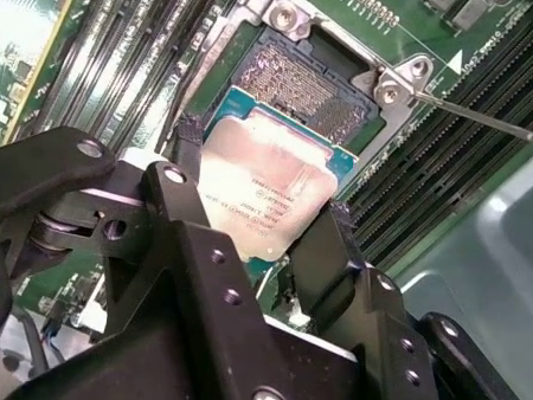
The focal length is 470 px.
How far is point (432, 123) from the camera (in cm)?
17.3
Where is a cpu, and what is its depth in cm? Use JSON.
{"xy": [273, 188], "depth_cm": 14.3}
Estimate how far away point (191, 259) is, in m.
0.081
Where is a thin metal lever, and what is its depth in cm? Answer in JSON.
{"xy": [513, 130], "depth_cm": 12.4}
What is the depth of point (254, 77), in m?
0.163
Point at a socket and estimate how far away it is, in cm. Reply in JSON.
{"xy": [309, 77], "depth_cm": 16.3}
